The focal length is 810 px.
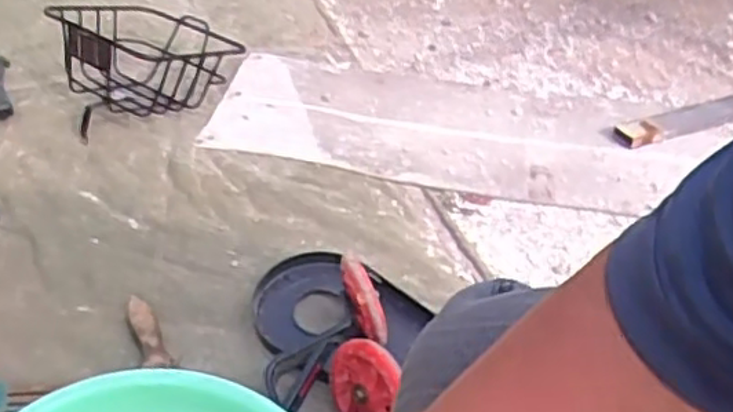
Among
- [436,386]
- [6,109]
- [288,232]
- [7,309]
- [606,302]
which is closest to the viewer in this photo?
[606,302]

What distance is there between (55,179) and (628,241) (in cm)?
104.7

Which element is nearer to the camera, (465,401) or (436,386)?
(465,401)

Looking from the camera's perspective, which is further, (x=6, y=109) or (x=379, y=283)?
(x=6, y=109)

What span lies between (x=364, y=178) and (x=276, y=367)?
0.39m

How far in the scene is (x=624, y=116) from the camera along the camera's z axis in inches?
52.05

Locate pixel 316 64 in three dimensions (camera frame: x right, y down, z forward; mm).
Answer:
(-92, -257, 1455)

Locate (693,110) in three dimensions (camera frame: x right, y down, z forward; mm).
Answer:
(490, -145, 1304)

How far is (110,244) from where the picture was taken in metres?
1.09

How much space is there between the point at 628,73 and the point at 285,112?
1.912ft

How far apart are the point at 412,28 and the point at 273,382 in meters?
0.87

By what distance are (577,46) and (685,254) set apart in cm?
127.8

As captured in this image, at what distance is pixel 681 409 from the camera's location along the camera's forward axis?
10.69 inches

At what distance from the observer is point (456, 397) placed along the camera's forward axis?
0.29 m

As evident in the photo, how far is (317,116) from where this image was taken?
132.0 cm

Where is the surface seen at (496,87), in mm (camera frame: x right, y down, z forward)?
(213, -198, 1384)

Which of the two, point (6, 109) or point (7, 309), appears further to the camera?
point (6, 109)

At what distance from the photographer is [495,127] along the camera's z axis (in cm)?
131.0

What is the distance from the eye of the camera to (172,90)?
1.39m

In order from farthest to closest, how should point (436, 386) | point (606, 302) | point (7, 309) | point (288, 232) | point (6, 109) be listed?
point (6, 109) → point (288, 232) → point (7, 309) → point (436, 386) → point (606, 302)

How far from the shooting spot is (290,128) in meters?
1.29

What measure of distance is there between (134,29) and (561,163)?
810 millimetres

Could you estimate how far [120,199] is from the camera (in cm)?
116.0
